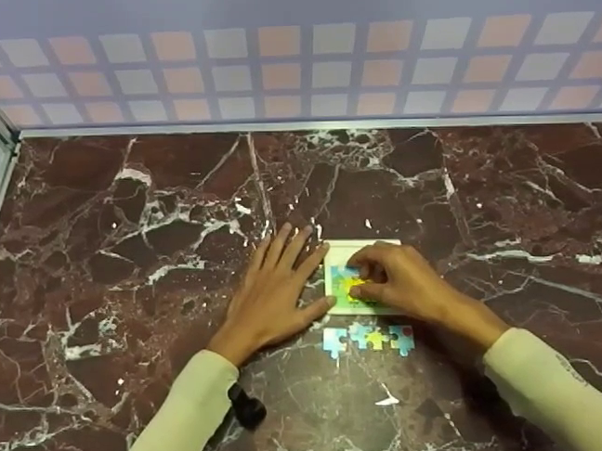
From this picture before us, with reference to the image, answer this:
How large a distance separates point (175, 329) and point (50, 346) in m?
0.176

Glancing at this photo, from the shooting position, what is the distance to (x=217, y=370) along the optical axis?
0.559 meters

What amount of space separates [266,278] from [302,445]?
211 millimetres

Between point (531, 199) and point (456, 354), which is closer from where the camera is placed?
point (456, 354)

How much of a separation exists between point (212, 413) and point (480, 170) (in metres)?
0.533

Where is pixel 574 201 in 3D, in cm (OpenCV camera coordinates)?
(39.6, -3.5, 75.6)

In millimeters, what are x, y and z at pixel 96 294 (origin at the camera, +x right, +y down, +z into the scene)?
(-299, 101, 684)

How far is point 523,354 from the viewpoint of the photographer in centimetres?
52.9

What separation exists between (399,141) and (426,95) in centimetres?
8.8

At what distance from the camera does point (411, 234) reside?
729 mm

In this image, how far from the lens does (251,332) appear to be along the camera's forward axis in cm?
61.4

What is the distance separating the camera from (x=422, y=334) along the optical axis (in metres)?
0.663

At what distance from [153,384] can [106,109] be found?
1.563ft

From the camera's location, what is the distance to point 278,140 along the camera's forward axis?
2.654 ft

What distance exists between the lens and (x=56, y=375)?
0.628 metres

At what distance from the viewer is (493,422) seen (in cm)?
61.3

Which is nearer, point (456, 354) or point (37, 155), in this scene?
point (456, 354)

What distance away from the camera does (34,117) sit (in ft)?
2.725

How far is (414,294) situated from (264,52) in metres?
0.407

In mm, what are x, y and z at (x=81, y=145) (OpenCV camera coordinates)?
(-383, -139, 811)
